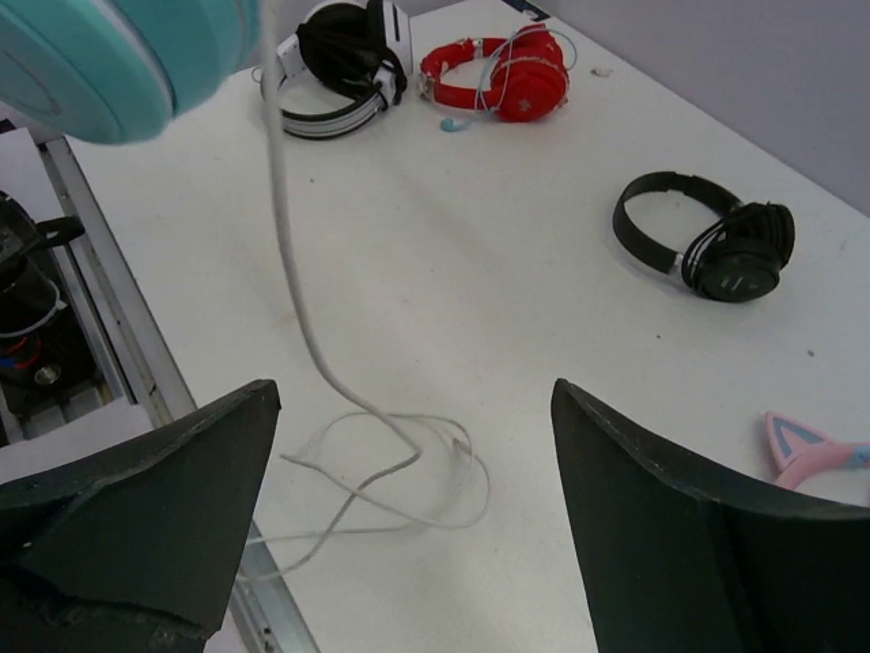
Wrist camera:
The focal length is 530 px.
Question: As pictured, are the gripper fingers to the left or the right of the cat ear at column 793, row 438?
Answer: left

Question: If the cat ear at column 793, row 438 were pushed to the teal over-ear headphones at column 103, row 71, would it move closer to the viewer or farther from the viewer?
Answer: closer

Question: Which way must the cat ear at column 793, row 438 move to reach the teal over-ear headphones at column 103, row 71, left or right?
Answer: left

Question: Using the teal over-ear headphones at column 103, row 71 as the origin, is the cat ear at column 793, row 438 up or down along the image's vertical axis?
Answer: down

